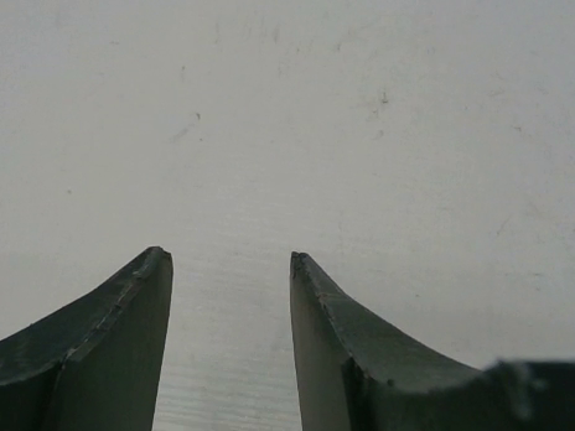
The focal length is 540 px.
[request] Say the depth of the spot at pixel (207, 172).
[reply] around 0.257 metres
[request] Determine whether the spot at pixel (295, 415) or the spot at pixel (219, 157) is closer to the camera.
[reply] the spot at pixel (295, 415)
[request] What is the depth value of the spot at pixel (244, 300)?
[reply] around 0.226 metres
